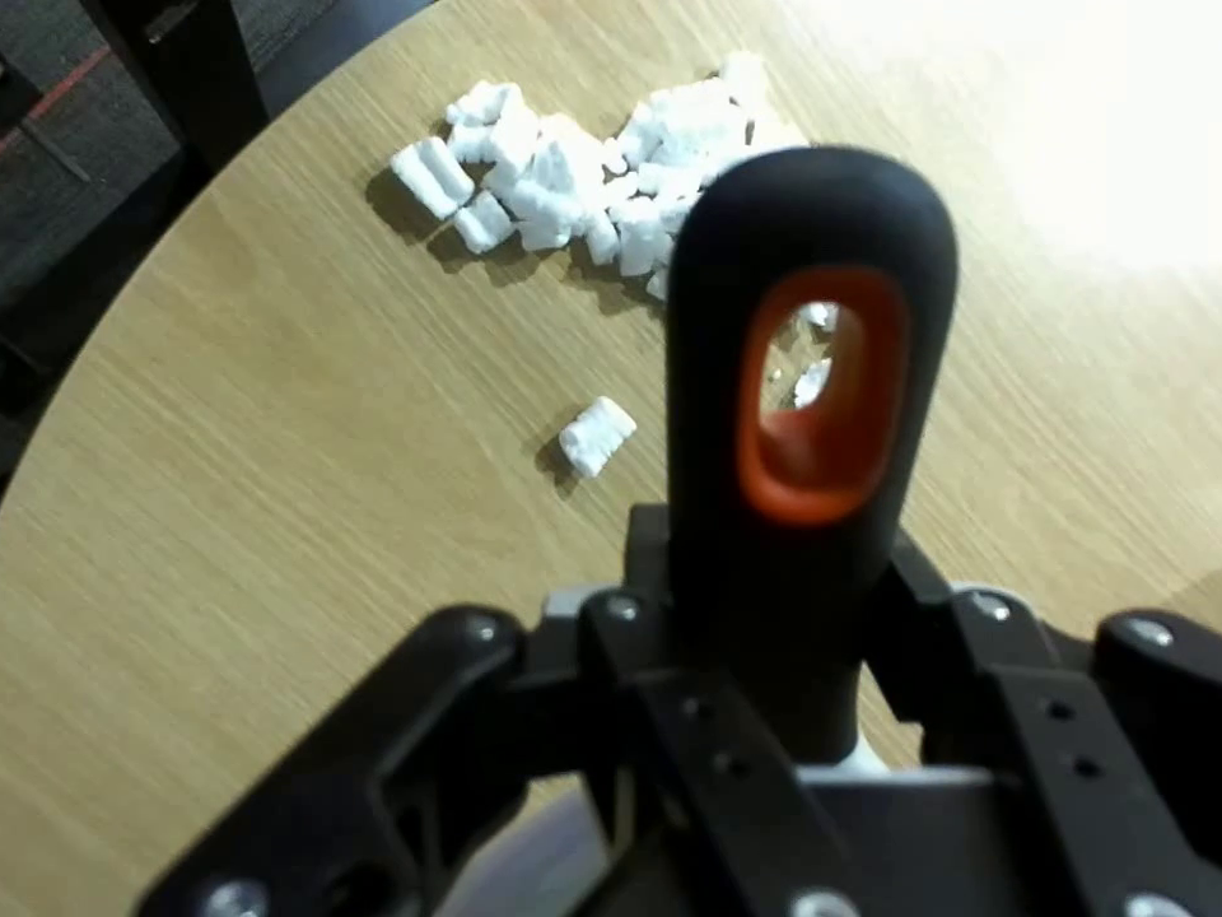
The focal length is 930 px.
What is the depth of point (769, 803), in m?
0.082
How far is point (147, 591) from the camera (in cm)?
37.9
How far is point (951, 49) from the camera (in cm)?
45.1
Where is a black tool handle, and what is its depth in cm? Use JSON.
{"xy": [816, 227], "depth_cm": 9.9}
